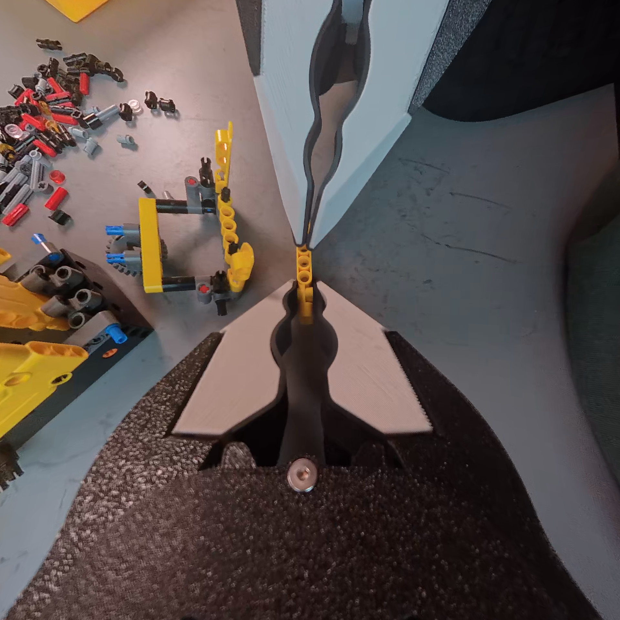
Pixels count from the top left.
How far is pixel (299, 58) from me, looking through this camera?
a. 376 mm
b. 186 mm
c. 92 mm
c. 92 mm
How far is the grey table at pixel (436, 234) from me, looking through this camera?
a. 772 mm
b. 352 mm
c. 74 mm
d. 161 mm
d. 161 mm
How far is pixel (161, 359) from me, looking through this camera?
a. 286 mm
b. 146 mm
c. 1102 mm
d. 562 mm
b. 146 mm
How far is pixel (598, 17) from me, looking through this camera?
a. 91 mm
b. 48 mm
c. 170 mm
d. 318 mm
c. 170 mm
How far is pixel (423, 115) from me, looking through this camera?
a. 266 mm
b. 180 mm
b. 180 mm
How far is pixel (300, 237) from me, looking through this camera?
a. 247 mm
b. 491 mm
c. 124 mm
c. 124 mm
